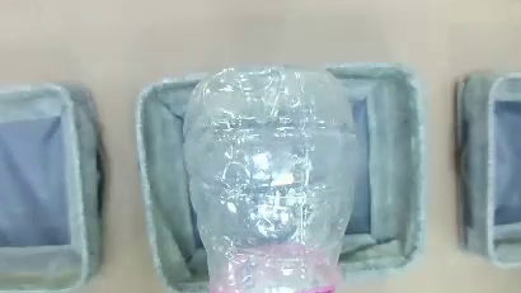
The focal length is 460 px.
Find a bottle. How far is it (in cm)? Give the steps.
Location: (271, 140)
Edge pixels: (201, 237), (342, 237)
Apparent size = 342 - 201 = 141 px
Physical size ≈ 3.5 cm
Depth = focal length × physical size / apparent size = 460 × 3.5 / 141 = 11.4 cm
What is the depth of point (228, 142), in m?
0.11
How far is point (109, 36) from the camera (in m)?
0.49
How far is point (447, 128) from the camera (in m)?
0.53
